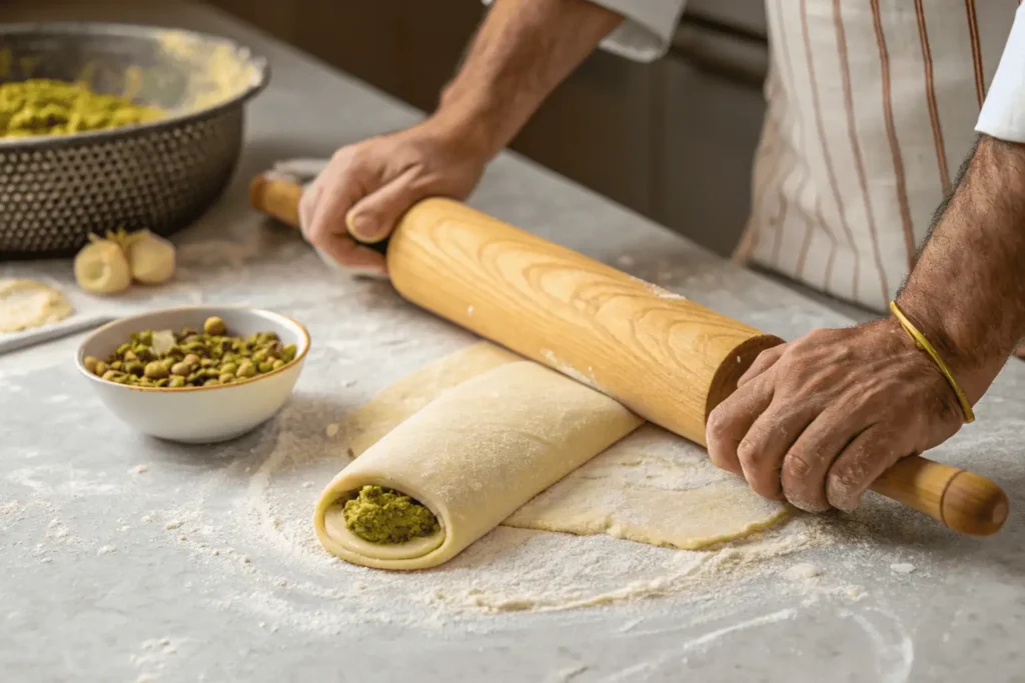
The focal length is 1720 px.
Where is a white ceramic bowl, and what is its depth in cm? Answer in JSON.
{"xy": [198, 400], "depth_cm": 90.4}
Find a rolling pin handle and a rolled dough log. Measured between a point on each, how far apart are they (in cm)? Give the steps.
Rolling pin handle: pixel (286, 203), depth ≈ 119.0 cm
Rolled dough log: pixel (473, 460), depth ≈ 87.2 cm
Difference in the image plane ≈ 20.7 cm
Depth difference = 119.0 - 87.2 = 31.8 cm
Distance = √(difference in the image plane² + depth difference²) = √(20.7² + 31.8²) = 37.9 cm
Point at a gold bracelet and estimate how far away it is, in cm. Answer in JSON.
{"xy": [935, 358], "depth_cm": 84.0}
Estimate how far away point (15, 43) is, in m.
1.350
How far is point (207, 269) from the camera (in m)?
1.169
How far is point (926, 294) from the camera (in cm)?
85.2
